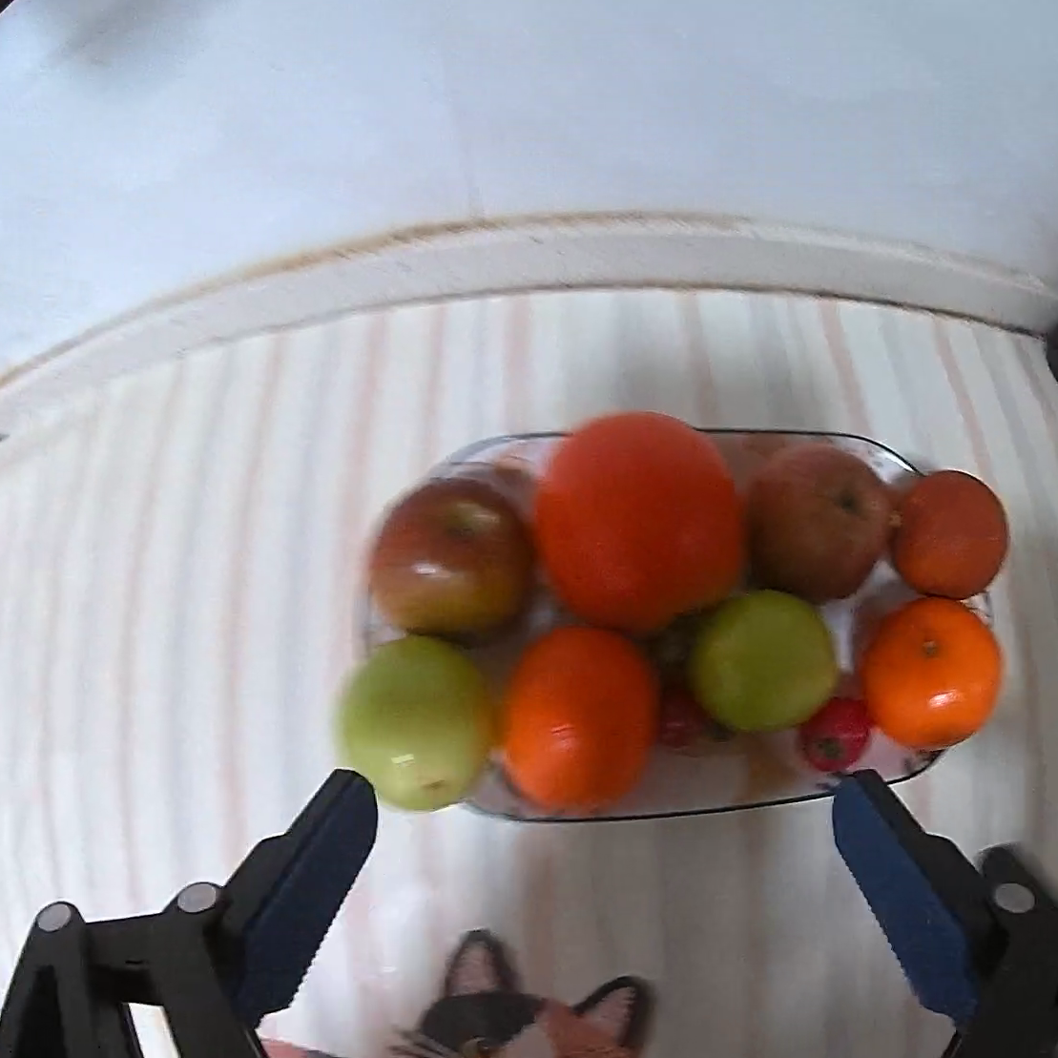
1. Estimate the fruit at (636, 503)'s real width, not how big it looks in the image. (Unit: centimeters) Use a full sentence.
The real width of the fruit at (636, 503) is roughly 7 centimeters.
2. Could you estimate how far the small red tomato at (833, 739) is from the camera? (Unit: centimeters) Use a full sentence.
In this image, the depth of the small red tomato at (833, 739) is roughly 21 centimeters.
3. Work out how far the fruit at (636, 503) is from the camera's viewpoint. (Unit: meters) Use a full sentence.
The z-distance from the camera to the fruit at (636, 503) is 0.18 meters.
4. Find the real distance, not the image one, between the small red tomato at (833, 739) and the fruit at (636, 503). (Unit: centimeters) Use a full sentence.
The distance separating the small red tomato at (833, 739) and the fruit at (636, 503) is roughly 12 centimeters.
